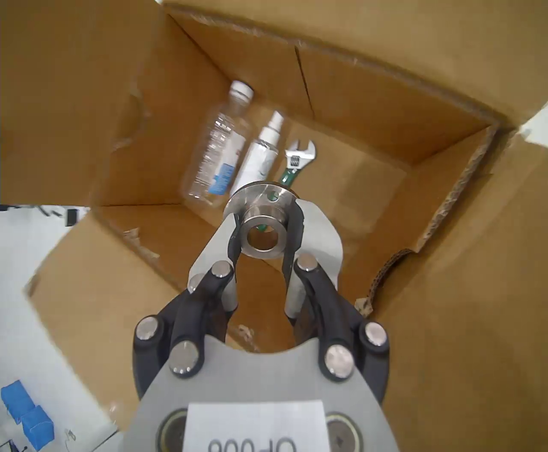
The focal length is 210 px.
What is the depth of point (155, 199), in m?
0.294
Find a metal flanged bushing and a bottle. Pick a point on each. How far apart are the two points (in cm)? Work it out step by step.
Metal flanged bushing: at (261, 204), depth ~ 13.3 cm
Bottle: at (261, 154), depth ~ 27.9 cm
Difference across the image ~ 7.8 cm
Depth difference = 27.9 - 13.3 = 14.6 cm
Distance = sqrt(difference across the image**2 + depth difference**2) = sqrt(7.8**2 + 14.6**2) = 16.6 cm
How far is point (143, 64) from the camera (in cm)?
19.4
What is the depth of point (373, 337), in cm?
6.4
